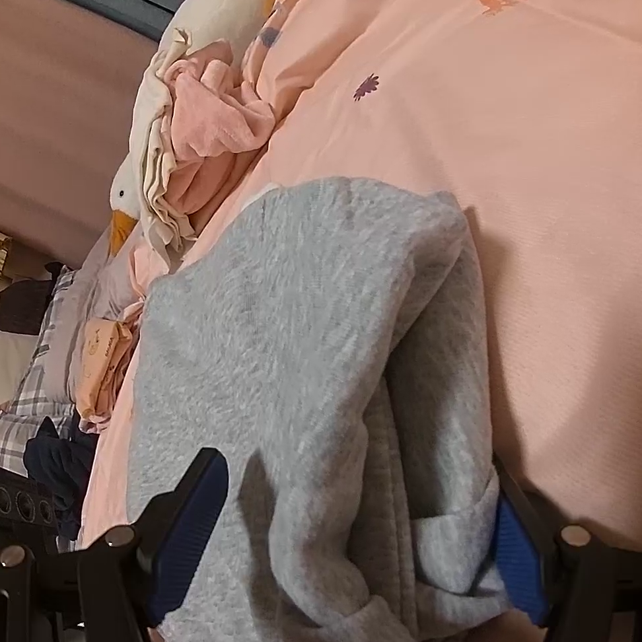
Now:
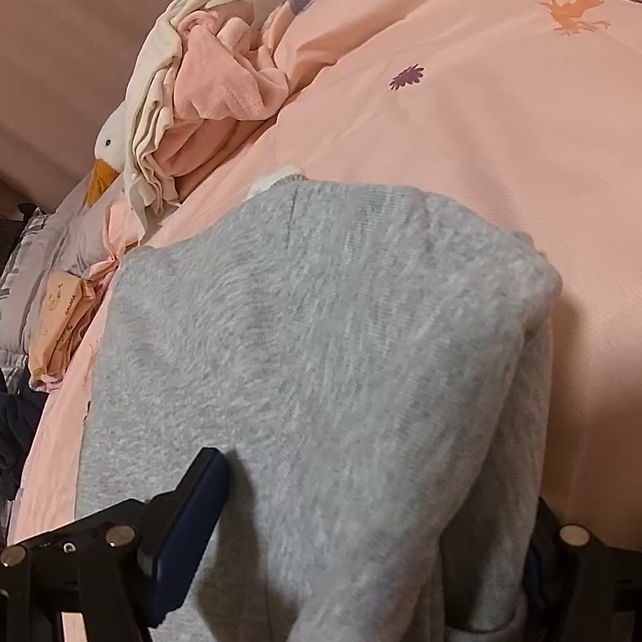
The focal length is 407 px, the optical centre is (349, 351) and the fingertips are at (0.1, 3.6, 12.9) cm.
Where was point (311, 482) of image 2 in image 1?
[287, 409]
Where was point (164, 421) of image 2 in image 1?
[188, 403]
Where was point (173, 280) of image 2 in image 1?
[189, 295]
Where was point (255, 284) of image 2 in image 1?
[246, 279]
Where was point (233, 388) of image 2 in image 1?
[234, 360]
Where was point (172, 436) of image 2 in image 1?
[195, 415]
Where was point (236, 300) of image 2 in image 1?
[232, 293]
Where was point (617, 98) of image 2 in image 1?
[534, 61]
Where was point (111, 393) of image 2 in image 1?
[149, 398]
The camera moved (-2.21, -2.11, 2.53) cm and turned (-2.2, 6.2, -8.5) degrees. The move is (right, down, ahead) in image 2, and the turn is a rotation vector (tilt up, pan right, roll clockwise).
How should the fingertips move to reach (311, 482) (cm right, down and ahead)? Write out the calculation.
In image 1: (287, 409)
Lens distortion: small
Without the rotation = (287, 409) rotated by (2.2, -6.2, 8.5) degrees = (235, 381)
Disparity in y = 381 − 482 = -101 px
Pixels from centre = 381 − 351 = 30 px
Depth = (focal length × move down − pixels from centre × move ahead) ÷ disparity = (407 × (-2.11) − 30 × 2.53) ÷ (-101) = (-858.77 − 75.9) ÷ (-101) = -934.67 ÷ (-101) = 9.3 cm
Right of the camera = (x − centre x) × depth ÷ focal length = (311 − 349) × 9.3 ÷ 407 = -0.9 cm
Down from the camera = (y − centre y) × depth ÷ focal length = (482 − 351) × 9.3 ÷ 407 = 3.0 cm
Offset = (right, down, depth) − fingertips = (-0.9, 3.0, 9.3) − (0.1, 3.6, 12.9) = (-1.0, -0.6, -3.6) cm
Would closing now pinch that exact spot? maybe
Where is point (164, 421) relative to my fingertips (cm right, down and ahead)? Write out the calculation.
In image 1: (188, 403)
Lens distortion: large, but it has little effect on this depth
Without the rotation = (188, 403) rotated by (2.2, -6.2, 8.5) degrees = (130, 361)
Disparity in y = 361 − 421 = -60 px
Pixels from centre = 361 − 351 = 10 px
Depth = (focal length × move down − pixels from centre × move ahead) ÷ disparity = (407 × (-2.11) − 10 × 2.53) ÷ (-60) = (-858.77 − 25.3) ÷ (-60) = -884.07 ÷ (-60) = 14.7 cm
Right of the camera ≈ -7.3 cm
Down from the camera ≈ 2.8 cm
Offset = (right, down, depth) − fingertips = (-7.3, 2.8, 14.7) − (0.1, 3.6, 12.9) = (-7.4, -0.8, 1.8) cm
Would closing now pinch that exact spot? no
